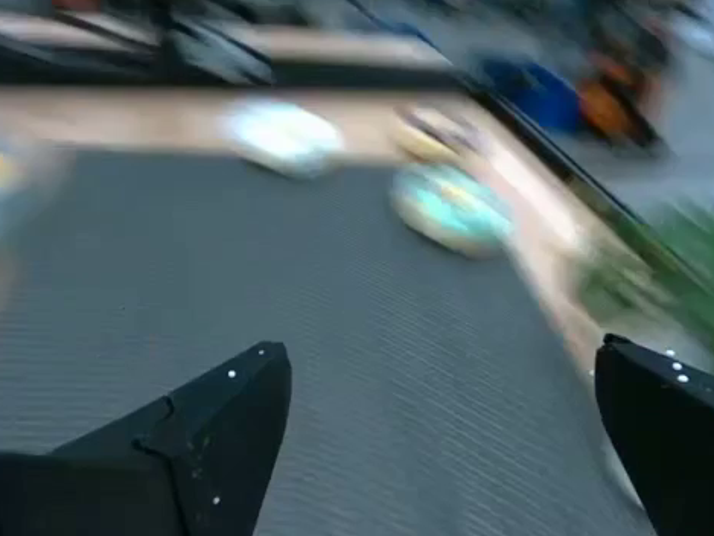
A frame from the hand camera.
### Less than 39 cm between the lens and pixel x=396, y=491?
yep

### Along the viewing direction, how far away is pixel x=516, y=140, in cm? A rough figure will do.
56 cm

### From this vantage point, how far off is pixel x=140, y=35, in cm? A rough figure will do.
54 cm

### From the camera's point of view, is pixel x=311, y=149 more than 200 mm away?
yep

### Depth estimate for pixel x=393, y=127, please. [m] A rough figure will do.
0.53 m

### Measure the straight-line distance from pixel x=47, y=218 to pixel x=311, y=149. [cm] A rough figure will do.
20 cm

